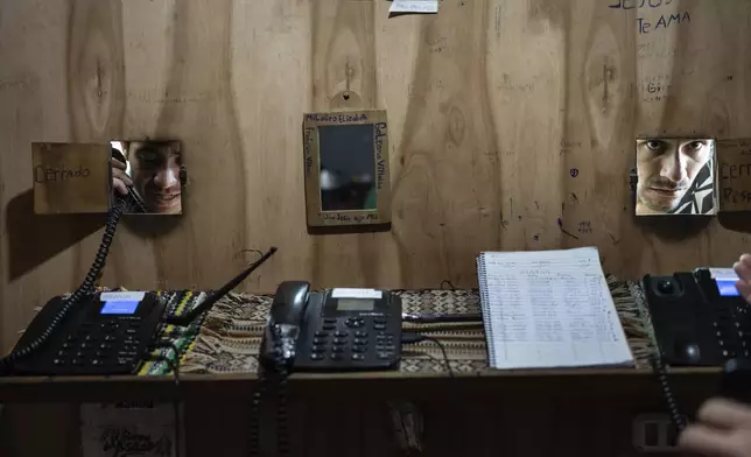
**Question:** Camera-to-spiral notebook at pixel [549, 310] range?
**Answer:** 1.46 meters.

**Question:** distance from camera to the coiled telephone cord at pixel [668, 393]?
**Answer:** 1.36 meters.

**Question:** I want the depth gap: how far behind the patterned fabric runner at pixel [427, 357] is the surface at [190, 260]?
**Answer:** 0.27 meters.

